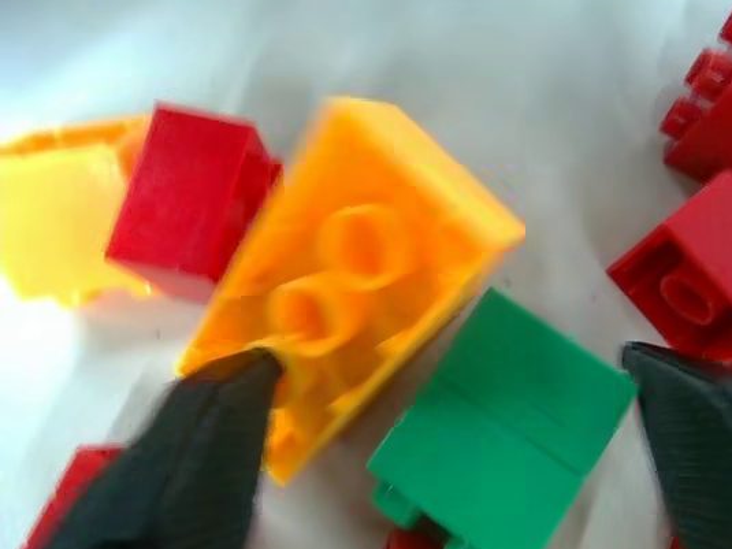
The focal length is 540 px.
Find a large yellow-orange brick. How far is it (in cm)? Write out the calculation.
Pixel: (378, 236)
Edges: (258, 218), (407, 359)
Size in the image = √((407 − 258)² + (359 − 218)²) = 205 px
Physical size ≈ 3.5 cm
Depth = focal length × physical size ÷ size in the image = 540 × 3.5 ÷ 205 = 9.2 cm
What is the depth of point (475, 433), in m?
0.095
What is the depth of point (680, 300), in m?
0.112
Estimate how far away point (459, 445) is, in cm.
9.5
